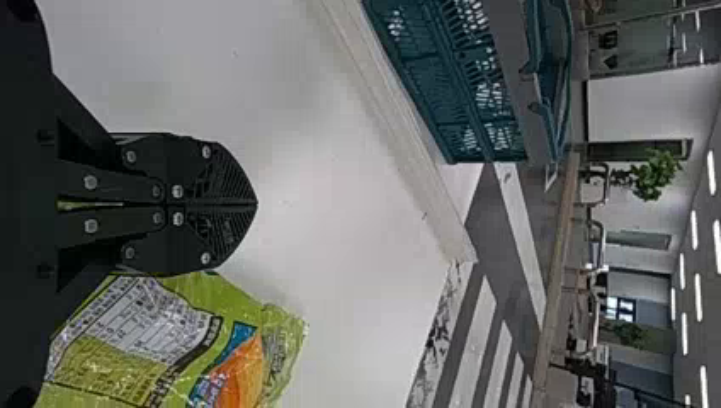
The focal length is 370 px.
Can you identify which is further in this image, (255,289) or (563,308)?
(563,308)

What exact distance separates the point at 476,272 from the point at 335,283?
290.1cm

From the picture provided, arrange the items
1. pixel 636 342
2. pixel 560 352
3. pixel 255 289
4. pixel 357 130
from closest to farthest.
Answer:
1. pixel 255 289
2. pixel 357 130
3. pixel 560 352
4. pixel 636 342

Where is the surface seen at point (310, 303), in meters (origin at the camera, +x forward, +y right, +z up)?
(0.345, -0.052, -0.095)

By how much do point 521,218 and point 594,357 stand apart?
5.11 m

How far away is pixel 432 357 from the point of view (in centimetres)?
240.6

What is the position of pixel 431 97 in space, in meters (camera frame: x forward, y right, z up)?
(0.483, 0.085, 0.137)

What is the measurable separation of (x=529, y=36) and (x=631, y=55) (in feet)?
26.01

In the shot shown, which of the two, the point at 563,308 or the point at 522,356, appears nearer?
the point at 522,356

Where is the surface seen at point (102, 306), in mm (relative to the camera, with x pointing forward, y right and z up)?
(191, -138, -55)

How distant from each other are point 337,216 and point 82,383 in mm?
235

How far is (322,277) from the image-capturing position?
357 millimetres

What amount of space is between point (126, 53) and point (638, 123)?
9627 mm

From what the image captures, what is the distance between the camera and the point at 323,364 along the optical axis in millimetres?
364

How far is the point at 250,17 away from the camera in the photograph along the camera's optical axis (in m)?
0.28

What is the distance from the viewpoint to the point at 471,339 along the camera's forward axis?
303.4 centimetres

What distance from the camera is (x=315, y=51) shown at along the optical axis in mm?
337

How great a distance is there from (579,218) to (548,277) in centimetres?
223.0

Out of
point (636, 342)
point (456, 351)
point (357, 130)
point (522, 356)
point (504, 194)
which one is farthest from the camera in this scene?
point (636, 342)

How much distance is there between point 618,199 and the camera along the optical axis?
10.09 metres

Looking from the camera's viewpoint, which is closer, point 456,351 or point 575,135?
point 456,351

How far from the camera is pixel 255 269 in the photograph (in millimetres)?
291

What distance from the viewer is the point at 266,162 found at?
29.6cm
